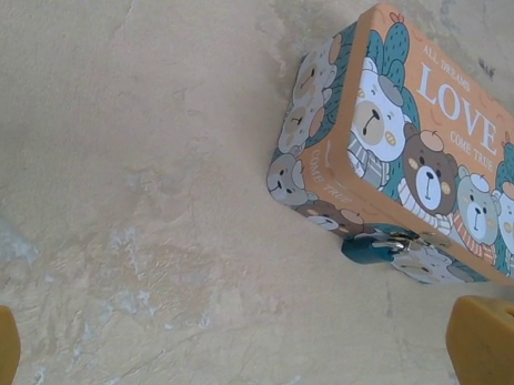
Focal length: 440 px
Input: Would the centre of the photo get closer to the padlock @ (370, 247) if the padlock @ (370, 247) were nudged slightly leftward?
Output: yes
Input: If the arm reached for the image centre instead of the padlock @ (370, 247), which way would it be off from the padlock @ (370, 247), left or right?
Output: left
